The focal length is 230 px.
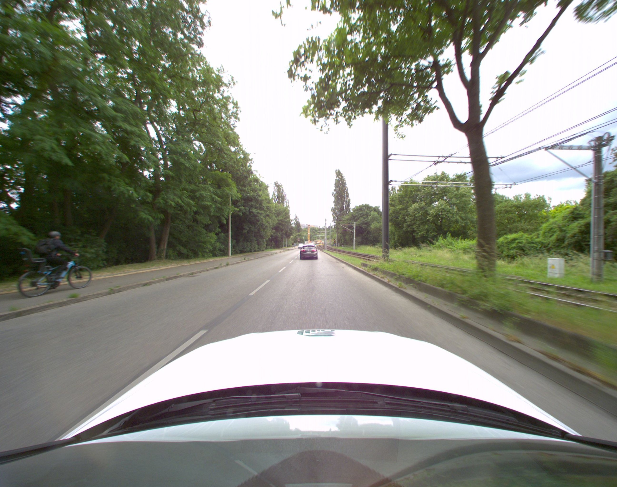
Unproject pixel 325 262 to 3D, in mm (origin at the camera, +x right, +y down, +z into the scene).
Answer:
(1081, 1715, 19584)

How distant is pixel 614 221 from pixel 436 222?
21168mm

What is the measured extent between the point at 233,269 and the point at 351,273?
7.56 meters

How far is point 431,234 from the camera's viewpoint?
3411 cm

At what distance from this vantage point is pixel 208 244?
69.8 ft

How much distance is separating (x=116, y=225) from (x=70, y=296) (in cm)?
1086

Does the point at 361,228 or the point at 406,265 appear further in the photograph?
the point at 361,228

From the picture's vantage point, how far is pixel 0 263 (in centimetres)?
896

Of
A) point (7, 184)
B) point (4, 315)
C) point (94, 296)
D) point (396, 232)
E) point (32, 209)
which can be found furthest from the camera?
point (396, 232)

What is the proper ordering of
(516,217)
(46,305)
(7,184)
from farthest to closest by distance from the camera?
(516,217), (7,184), (46,305)

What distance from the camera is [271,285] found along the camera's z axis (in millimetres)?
8700

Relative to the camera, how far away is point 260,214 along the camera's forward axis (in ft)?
82.9

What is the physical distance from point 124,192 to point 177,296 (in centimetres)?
606

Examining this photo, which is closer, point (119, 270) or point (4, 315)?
point (4, 315)

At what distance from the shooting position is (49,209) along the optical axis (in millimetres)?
11911

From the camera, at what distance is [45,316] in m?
5.27

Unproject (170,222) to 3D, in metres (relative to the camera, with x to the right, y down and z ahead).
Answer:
(-10.82, -1.48, 17.53)

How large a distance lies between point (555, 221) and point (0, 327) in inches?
1219

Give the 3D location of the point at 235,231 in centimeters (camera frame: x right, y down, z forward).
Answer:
(-986, -136, 2926)

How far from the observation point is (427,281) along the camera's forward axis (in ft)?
21.6

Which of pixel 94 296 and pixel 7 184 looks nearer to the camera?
pixel 94 296

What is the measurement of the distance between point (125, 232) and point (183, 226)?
17.3ft

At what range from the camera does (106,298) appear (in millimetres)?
6979
